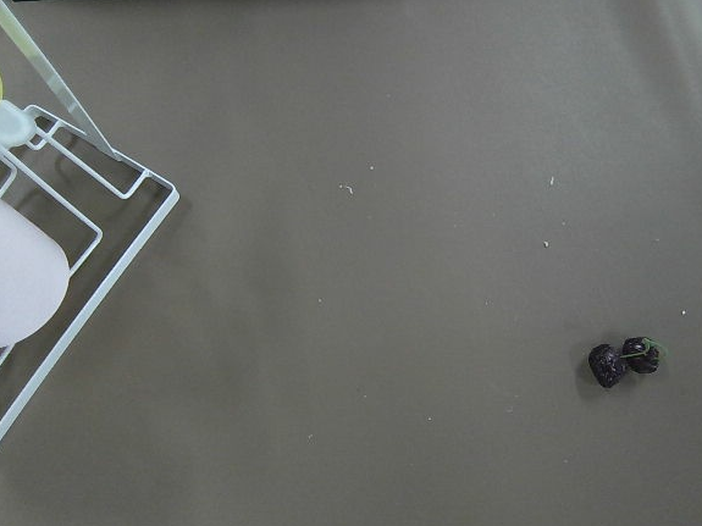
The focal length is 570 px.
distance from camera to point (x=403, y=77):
47.8 cm
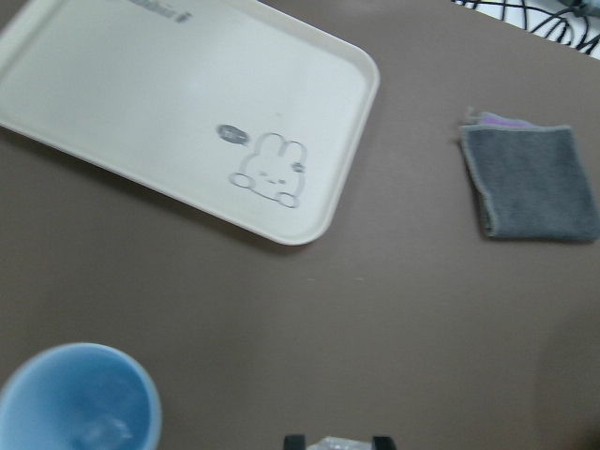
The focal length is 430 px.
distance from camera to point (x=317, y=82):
41.9 cm
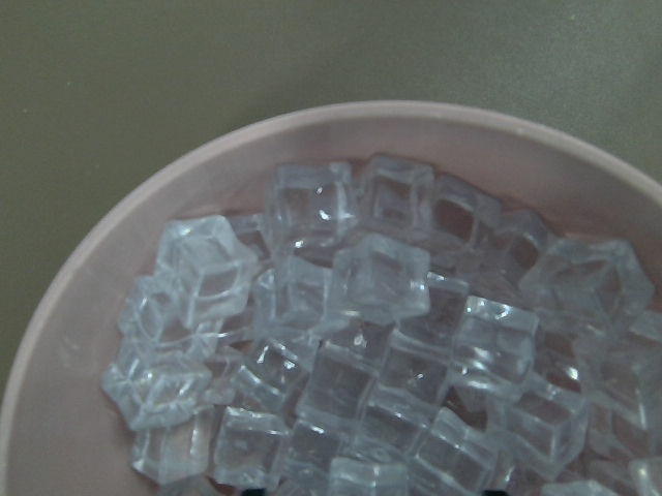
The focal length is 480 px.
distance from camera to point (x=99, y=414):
16.3 cm
